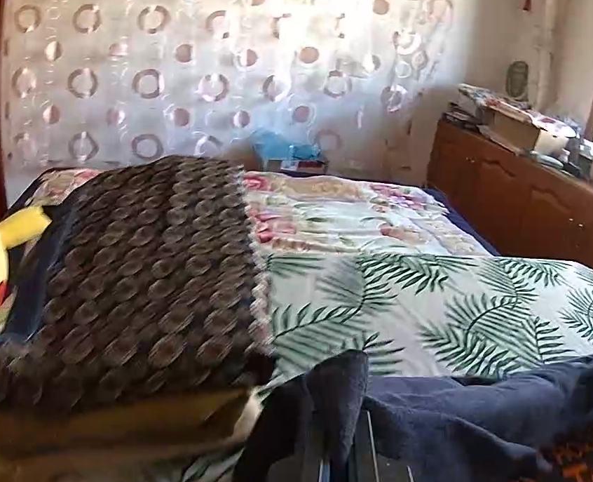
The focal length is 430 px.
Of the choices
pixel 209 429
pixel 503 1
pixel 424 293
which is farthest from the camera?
pixel 503 1

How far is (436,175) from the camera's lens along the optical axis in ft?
7.633

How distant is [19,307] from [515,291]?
48.0cm

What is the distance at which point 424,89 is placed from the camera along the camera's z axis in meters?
2.179

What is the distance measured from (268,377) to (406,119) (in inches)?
87.57

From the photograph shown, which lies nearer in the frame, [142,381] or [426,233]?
[142,381]

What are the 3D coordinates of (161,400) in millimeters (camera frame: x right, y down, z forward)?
(-69, 77, 199)

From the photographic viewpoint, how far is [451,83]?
219.3 centimetres

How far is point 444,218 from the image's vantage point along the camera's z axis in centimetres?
146.2

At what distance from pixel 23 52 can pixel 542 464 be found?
225.1 centimetres

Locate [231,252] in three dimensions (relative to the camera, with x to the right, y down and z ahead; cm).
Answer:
(-4.4, 0.7, 29.5)

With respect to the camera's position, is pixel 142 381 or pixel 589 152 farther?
pixel 589 152

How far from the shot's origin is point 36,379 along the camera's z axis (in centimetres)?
17.8

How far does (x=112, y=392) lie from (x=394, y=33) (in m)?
2.230

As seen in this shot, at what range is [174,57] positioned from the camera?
72.21 inches

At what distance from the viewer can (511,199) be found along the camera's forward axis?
1792 millimetres

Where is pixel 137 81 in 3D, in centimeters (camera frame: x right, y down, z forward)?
(-74.3, -76.4, 183.2)

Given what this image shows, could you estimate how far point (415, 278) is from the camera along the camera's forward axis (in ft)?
1.438

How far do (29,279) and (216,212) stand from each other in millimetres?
158

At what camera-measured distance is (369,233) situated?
3.988 feet

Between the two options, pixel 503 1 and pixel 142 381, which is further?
pixel 503 1

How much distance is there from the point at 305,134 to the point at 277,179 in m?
0.772

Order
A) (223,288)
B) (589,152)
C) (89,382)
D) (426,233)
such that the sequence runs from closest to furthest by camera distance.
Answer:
(89,382), (223,288), (426,233), (589,152)
